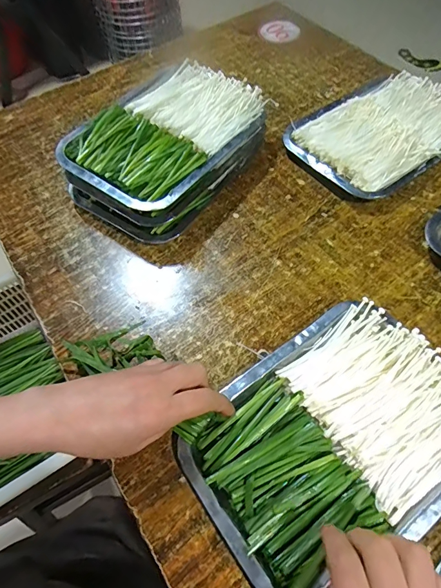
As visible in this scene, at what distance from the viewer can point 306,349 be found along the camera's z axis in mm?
377

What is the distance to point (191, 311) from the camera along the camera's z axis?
0.421 meters

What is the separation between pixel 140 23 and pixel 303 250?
1619mm

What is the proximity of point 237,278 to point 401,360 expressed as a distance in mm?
194

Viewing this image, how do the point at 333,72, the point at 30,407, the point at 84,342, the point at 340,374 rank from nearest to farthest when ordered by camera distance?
the point at 30,407, the point at 340,374, the point at 84,342, the point at 333,72

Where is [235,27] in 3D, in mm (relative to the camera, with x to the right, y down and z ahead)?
(28, -500, 693)

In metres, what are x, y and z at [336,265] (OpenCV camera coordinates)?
(0.138, -0.034, 0.439)

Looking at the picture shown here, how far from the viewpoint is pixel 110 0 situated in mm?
1446

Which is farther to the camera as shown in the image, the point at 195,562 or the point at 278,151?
the point at 278,151

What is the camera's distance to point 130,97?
50.8 cm

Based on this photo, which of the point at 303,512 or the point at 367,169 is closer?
the point at 303,512

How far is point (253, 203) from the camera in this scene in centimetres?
49.4

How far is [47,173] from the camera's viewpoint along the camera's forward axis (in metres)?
0.555

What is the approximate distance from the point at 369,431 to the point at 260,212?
0.949ft

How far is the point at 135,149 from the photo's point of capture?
1.497 ft

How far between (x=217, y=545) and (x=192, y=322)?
20.9 centimetres

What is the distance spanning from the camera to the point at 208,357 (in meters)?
0.393

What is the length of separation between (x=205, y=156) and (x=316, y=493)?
14.99 inches

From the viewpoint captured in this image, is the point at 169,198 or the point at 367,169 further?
the point at 367,169

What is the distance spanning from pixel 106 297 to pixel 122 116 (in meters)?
0.241

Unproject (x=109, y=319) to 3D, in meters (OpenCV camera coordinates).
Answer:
(-0.127, 0.029, 0.424)

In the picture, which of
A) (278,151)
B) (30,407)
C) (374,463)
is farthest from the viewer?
(278,151)

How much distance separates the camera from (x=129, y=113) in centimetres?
49.1
